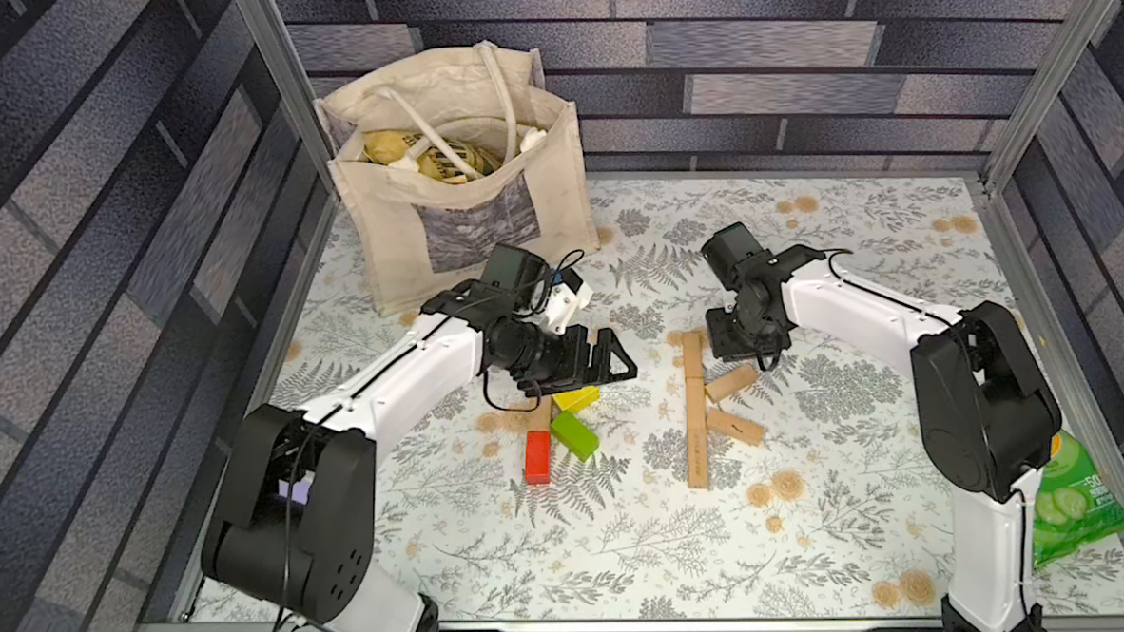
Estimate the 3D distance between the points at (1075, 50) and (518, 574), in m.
1.082
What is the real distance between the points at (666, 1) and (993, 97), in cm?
58.3
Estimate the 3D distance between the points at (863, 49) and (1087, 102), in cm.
33.5
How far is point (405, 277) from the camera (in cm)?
100.5
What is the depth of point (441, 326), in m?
0.619
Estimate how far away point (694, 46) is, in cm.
107.9
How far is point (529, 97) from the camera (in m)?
0.940
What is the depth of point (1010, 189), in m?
1.249
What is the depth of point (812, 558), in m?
0.830
